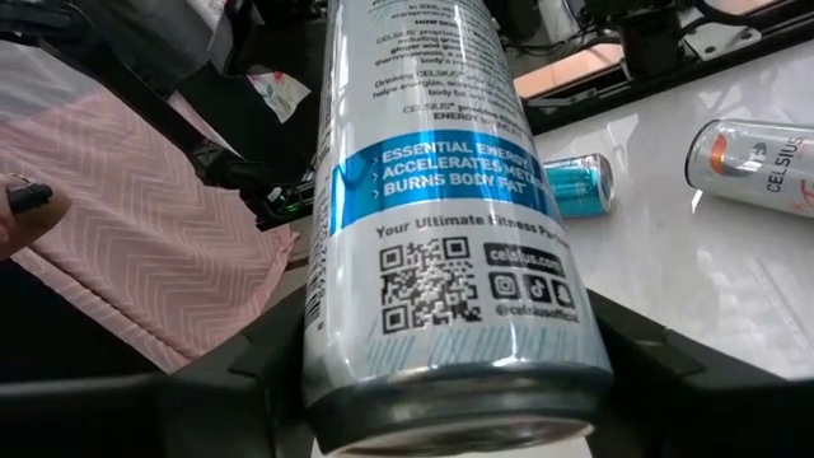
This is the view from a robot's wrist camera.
Tool tip moves 13 centimetres along its heading. Still short of the blue can afterwards? Yes.
need to line the fingers up with the blue can, which way, left or right? Right.
